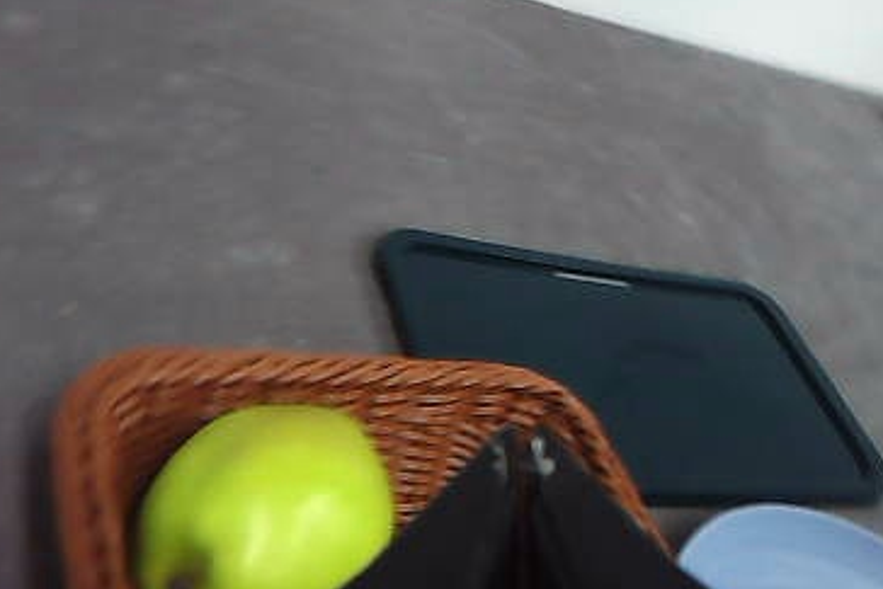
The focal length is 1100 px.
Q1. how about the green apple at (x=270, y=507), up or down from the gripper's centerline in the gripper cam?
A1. down

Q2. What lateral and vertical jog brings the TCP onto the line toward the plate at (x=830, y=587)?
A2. right by 141 millimeters; down by 252 millimeters

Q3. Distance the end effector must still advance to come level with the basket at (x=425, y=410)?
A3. 242 millimeters

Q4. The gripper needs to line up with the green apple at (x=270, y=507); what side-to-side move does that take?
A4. left by 69 millimeters

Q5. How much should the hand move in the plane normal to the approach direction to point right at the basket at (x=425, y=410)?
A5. left by 36 millimeters; down by 127 millimeters

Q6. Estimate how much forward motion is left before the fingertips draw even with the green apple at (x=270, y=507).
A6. 141 millimeters

